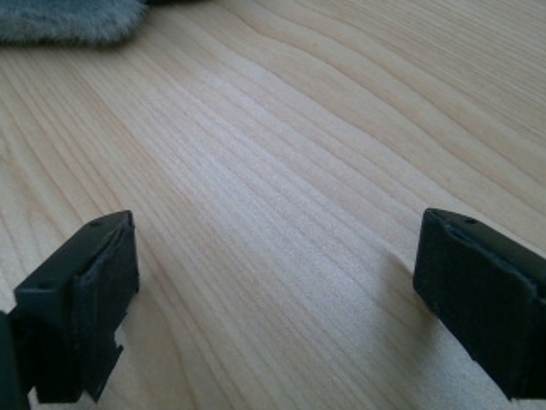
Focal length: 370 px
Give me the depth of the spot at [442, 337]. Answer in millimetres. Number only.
100

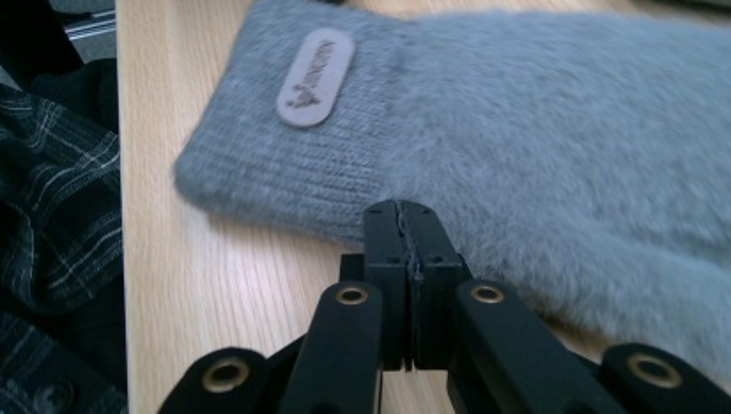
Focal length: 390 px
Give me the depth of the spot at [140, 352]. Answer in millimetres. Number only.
112

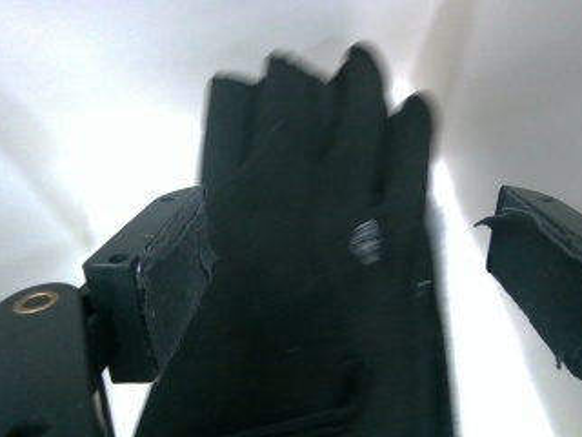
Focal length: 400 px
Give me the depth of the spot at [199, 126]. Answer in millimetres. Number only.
237

